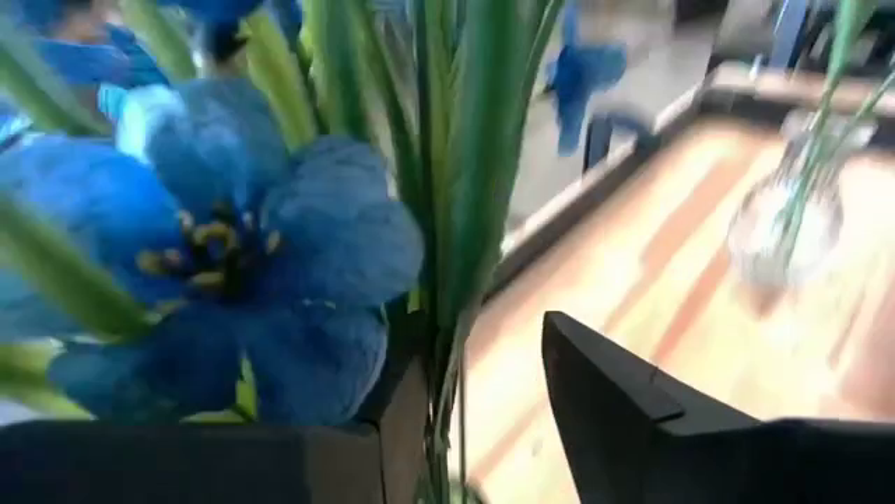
<question>What tool-frame translation puts the tip on the green leaf at <66, 272>?</question>
<answer>Reaching the green leaf at <66, 272> means the fingers travel 6.5 cm to the left, 3.1 cm up and 3.7 cm back.</answer>
